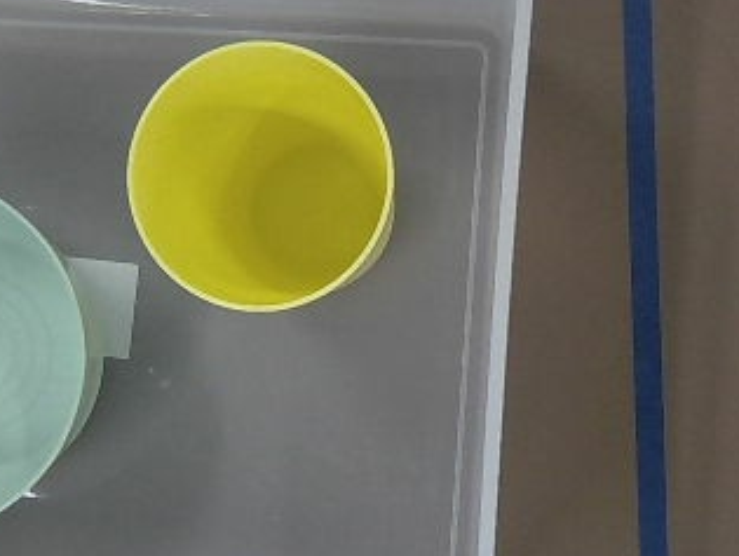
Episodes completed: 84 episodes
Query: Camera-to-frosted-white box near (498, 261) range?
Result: About 29.2 cm
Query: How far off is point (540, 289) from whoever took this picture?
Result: About 38.3 cm
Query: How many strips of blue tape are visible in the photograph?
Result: There is one strip of blue tape visible.
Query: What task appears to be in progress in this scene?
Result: The task appears to involve placing items into a plastic container or removing them from it.
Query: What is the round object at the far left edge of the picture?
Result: A pale green, round, open vessel
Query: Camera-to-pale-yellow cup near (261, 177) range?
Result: About 39.4 cm
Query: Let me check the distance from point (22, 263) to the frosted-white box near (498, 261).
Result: About 19.7 cm
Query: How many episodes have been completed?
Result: A total of 84 episodes have been completed.
